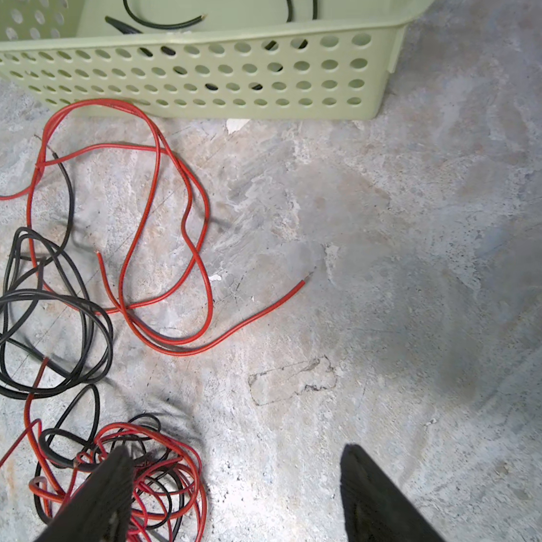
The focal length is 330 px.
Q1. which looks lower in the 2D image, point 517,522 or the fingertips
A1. In the 2D image, point 517,522 appears lower than the fingertips.

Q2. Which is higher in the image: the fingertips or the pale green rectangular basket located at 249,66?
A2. In the image, the pale green rectangular basket located at 249,66 appears higher than the fingertips.

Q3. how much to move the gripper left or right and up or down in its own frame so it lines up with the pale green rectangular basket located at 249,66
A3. Shift 0.010 meters to the right and 0.108 meters up.

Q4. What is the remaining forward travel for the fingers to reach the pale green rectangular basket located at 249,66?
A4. I'd say 0.166 meters.

